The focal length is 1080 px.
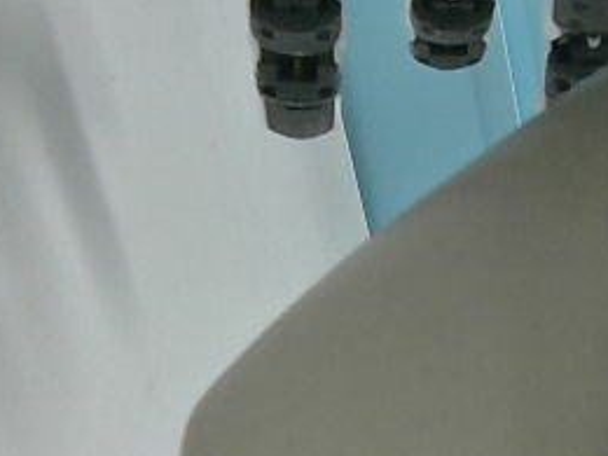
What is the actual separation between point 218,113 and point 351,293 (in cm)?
28.4

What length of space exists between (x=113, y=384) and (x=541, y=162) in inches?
8.09

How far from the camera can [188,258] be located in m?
0.350

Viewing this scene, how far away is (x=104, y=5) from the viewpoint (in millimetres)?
324

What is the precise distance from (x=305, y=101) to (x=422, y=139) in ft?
1.111

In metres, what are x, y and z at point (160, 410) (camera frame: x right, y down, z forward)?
(-0.040, 0.052, 0.317)

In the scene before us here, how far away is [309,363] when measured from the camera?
0.118 meters

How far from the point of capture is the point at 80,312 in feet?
0.934

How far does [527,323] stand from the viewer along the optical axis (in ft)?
0.352

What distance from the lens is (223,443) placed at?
0.123 metres

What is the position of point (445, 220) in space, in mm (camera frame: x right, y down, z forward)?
(15, -1, 114)

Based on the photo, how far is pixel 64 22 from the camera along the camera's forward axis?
0.302m

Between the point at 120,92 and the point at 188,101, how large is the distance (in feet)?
0.154

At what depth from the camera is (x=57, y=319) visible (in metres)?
0.275

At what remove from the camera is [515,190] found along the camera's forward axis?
0.362ft

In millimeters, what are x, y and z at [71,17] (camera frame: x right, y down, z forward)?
(-62, -57, 306)

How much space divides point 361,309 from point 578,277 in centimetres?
2.4

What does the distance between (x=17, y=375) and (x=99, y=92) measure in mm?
91
